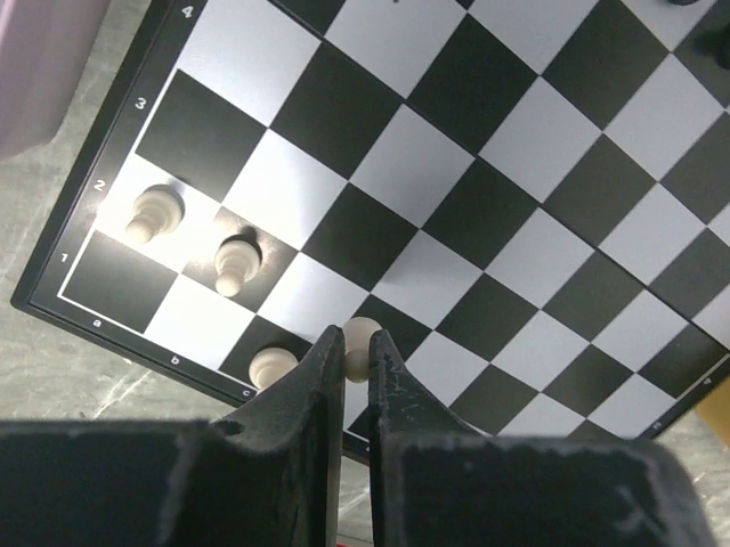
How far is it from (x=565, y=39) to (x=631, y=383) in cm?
15.3

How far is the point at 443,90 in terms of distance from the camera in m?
0.159

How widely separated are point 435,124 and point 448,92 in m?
0.011

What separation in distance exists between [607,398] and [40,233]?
249 mm

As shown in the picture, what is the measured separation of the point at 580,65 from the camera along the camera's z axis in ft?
0.518

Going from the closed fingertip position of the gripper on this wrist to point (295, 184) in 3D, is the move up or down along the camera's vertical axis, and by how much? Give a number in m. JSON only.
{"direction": "up", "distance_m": 0.049}

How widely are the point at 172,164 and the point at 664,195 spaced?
0.177 meters

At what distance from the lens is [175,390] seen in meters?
0.225

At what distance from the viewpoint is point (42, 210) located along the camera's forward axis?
185mm

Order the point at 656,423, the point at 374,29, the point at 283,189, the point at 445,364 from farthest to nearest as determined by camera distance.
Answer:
the point at 656,423, the point at 445,364, the point at 283,189, the point at 374,29

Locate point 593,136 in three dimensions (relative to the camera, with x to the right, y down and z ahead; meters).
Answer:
(0.080, -0.048, 0.168)

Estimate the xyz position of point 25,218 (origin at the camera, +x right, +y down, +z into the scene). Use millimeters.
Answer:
(-126, -21, 186)

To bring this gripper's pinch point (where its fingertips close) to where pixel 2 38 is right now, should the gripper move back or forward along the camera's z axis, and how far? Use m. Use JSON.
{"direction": "back", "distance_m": 0.034}

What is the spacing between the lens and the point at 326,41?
151 mm

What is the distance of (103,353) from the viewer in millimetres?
214

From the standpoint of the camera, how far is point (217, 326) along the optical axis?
0.192m

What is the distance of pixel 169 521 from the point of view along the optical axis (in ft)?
0.102

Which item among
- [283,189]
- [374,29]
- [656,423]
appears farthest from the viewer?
[656,423]

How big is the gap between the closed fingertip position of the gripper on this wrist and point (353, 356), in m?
0.013

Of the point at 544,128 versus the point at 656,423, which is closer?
the point at 544,128

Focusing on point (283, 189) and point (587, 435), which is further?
point (587, 435)

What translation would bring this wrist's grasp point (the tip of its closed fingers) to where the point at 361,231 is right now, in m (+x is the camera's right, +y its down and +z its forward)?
(0.000, -0.033, 0.029)

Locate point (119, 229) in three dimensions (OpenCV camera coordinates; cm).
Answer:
(-8.5, -1.5, 17.3)

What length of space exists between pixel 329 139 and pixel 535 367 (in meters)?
0.131

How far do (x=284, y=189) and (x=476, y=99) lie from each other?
71mm

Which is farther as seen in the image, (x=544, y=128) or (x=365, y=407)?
(x=365, y=407)

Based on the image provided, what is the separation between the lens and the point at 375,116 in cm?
16.1
